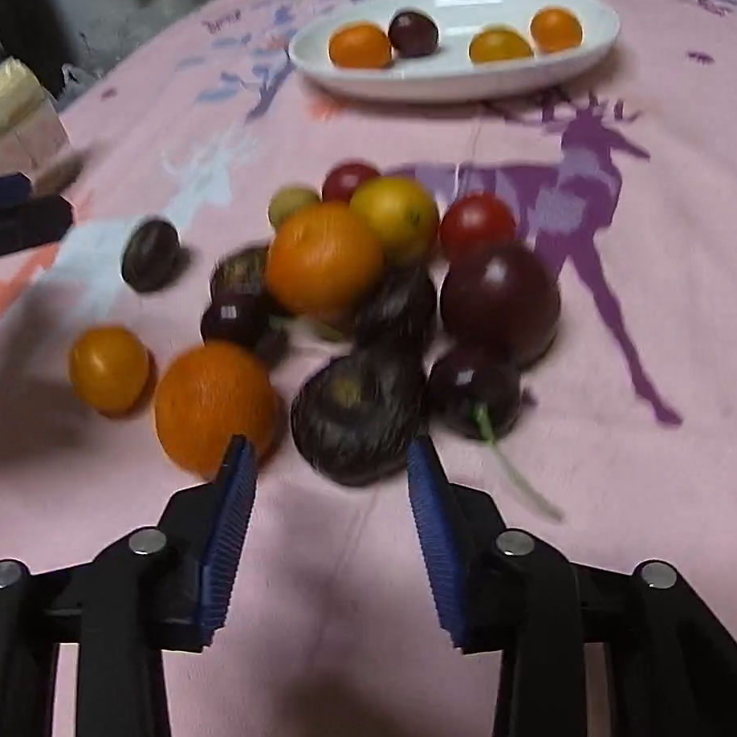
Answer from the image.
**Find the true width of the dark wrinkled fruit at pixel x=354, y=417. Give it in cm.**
4 centimetres

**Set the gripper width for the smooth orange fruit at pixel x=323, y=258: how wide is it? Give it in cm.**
4 centimetres

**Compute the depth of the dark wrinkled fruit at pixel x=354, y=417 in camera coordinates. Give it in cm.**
14 centimetres

